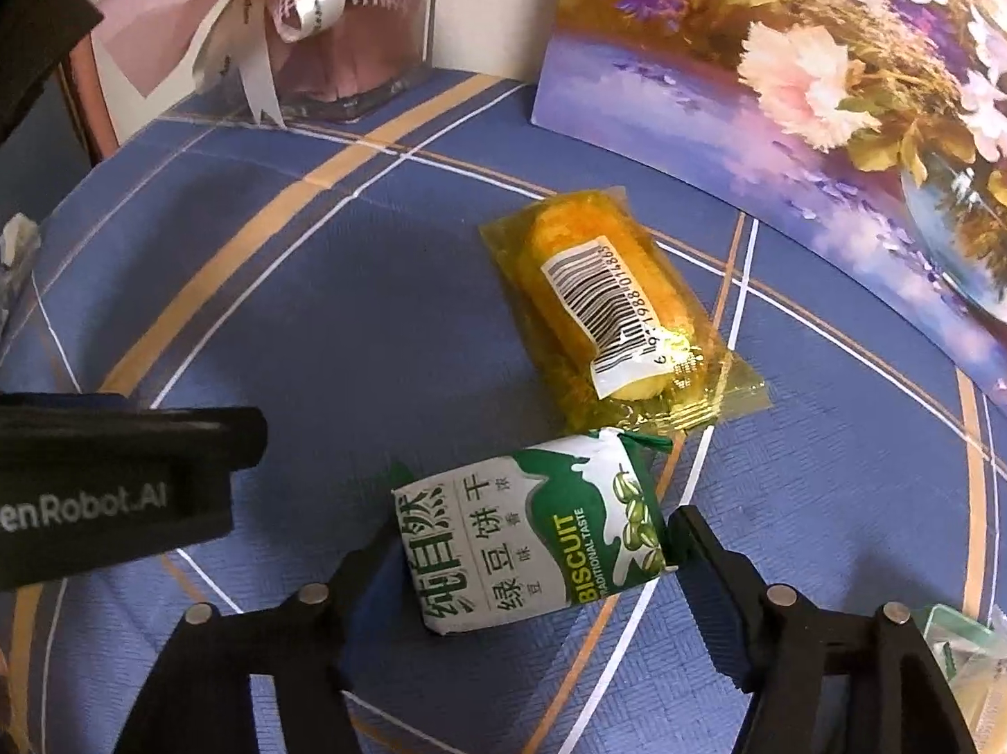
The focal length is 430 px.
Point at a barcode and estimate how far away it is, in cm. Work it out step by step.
Pixel: (590, 277)
Edge pixels: (575, 318), (639, 287)
Span in the image = √((639 - 575)² + (318 - 287)²) = 71 px
Actual span ≈ 2.2 cm
Depth = focal length × actual span / span in the image = 430 × 2.2 / 71 = 13.3 cm
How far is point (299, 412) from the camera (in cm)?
13.3
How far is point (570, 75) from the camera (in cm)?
20.6
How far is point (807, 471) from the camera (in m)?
0.145
